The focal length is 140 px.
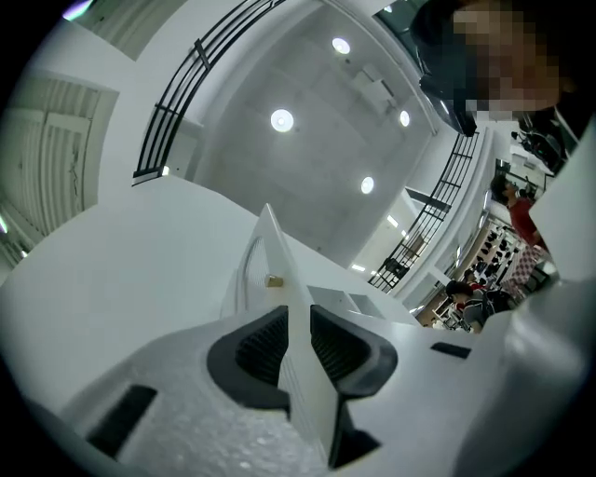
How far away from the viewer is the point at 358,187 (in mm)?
5004

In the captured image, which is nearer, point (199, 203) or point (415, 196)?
point (199, 203)

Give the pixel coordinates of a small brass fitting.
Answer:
(273,279)

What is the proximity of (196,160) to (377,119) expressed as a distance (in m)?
5.857

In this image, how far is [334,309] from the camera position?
34.35 inches

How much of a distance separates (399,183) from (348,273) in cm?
549.2

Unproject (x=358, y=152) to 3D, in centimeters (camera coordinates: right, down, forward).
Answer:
(216.6, -303.7, 433.1)

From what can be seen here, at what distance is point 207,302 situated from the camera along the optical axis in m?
0.557

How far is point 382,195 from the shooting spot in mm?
5239

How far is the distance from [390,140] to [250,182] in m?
5.463

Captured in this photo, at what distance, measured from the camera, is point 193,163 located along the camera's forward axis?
255.3cm

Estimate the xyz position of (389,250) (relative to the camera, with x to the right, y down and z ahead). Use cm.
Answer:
(464.3, 64.1, 638.5)

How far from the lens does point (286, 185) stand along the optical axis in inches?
178.15

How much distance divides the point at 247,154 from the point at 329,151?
260.8cm

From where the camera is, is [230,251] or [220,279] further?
[230,251]

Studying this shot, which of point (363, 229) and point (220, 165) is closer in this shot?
point (220, 165)

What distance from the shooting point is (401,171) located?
485.4 cm

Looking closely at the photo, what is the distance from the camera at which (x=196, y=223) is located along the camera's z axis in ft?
3.394
